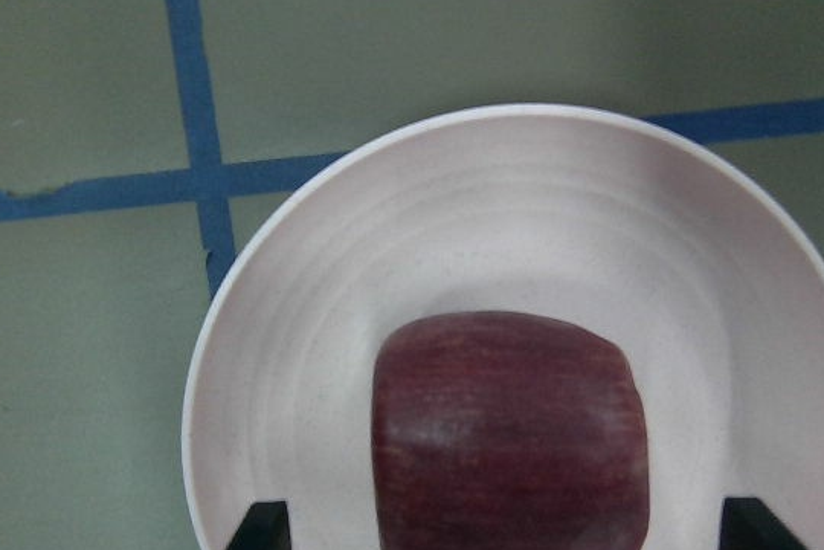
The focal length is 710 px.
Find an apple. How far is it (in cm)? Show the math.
Location: (511, 472)
Endpoints: (373, 463), (647, 463)
Size in pixels = 647 - 373 = 274 px
Actual size ≈ 6.1 cm
Distance from the camera = focal length · actual size / size in pixels = 710 · 6.1 / 274 = 15.8 cm
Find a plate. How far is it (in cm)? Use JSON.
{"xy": [589, 219], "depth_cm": 21.2}
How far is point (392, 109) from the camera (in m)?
0.21
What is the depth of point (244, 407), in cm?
21.6
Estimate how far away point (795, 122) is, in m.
0.21
